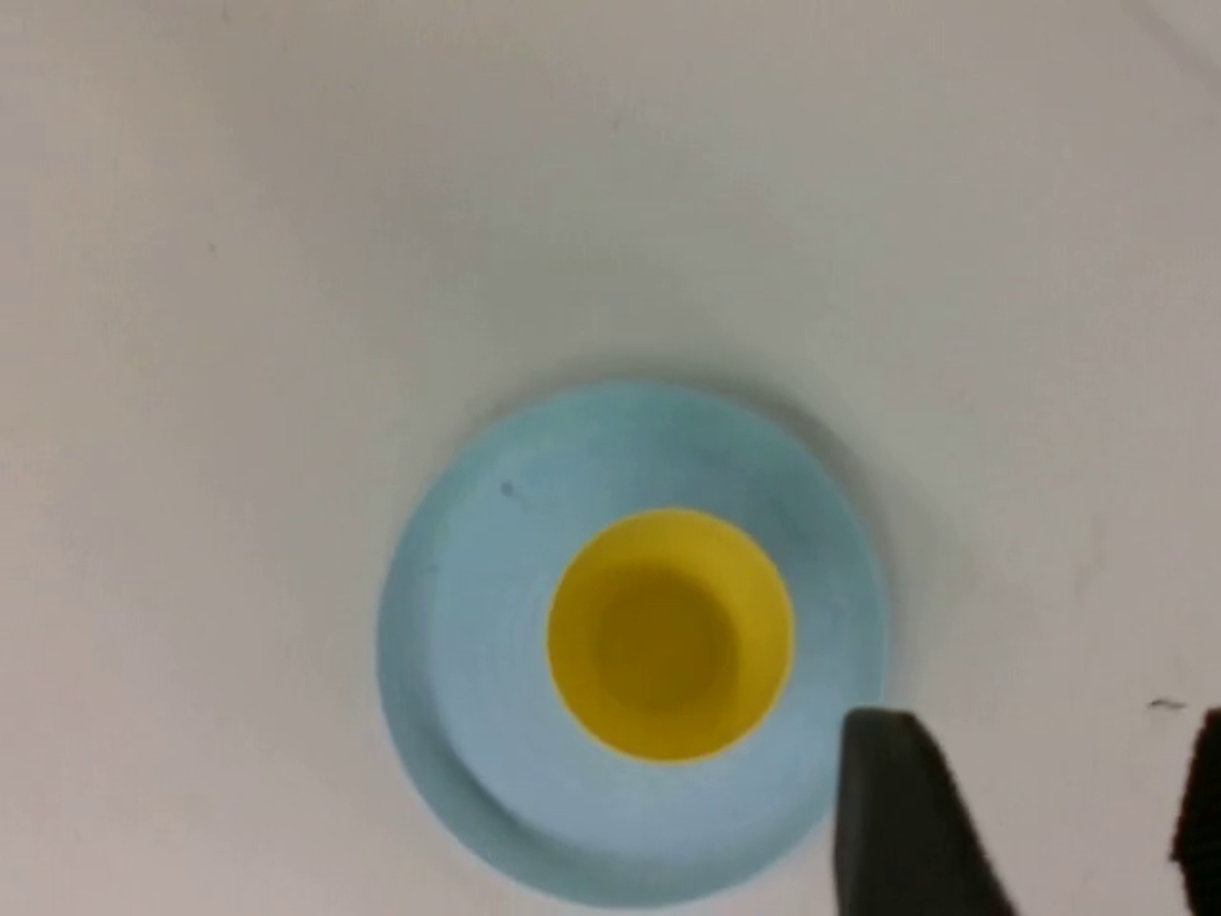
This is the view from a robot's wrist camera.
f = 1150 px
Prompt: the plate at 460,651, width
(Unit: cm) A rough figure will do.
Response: 18 centimetres

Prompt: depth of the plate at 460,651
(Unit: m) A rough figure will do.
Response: 0.43 metres

